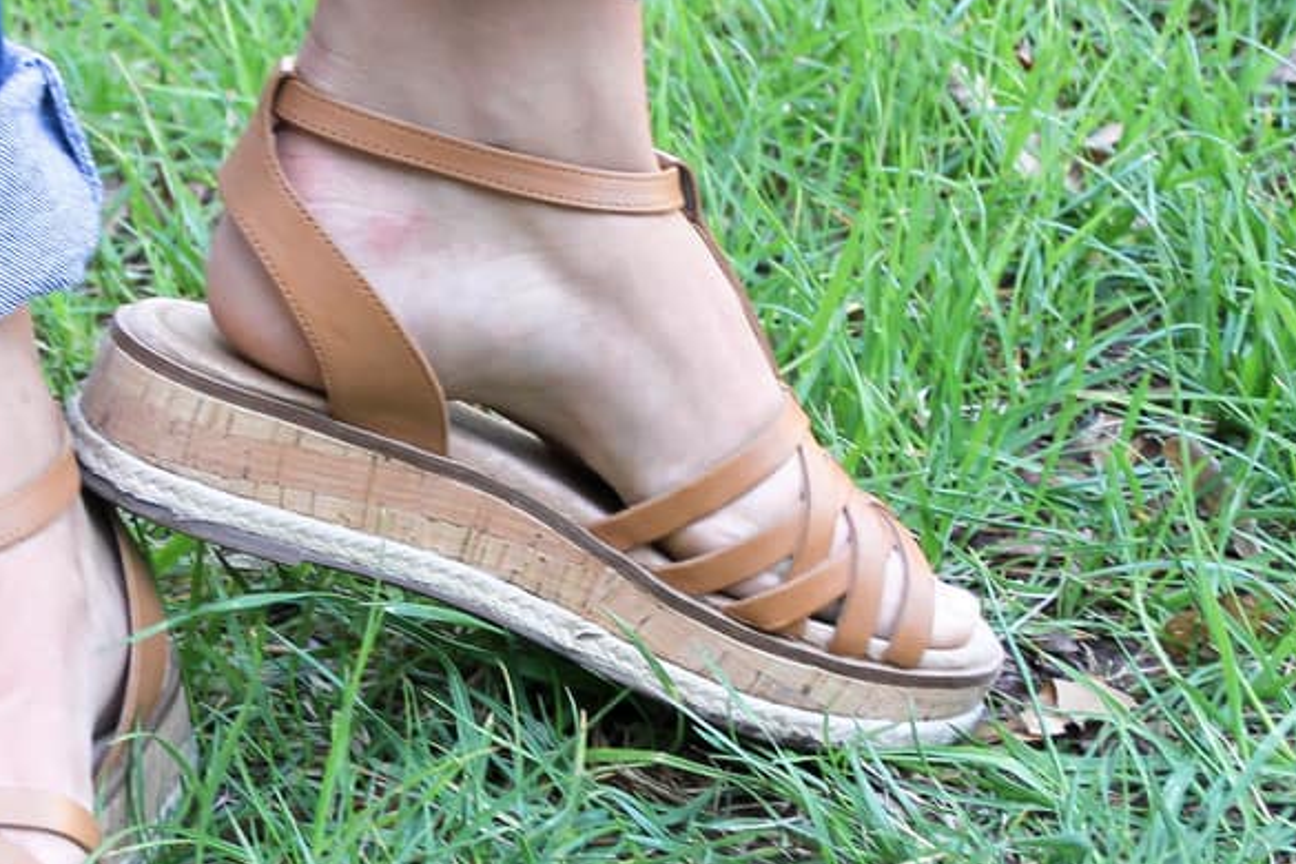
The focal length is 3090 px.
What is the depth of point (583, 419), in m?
0.797
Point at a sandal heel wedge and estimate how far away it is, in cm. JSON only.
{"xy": [461, 535], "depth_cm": 79.8}
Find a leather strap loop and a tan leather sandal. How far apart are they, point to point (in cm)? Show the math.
Leather strap loop: pixel (479, 158), depth ≈ 76.3 cm
Tan leather sandal: pixel (517, 484), depth ≈ 80.0 cm
Offset in the image plane ≈ 8.1 cm
Depth offset = 80.0 - 76.3 = 3.7 cm
Straight-line distance = sqrt(offset in the image plane^2 + depth offset^2) = sqrt(8.1^2 + 3.7^2) = 8.9 cm
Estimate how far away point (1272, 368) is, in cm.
91.6
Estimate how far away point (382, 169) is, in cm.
77.2
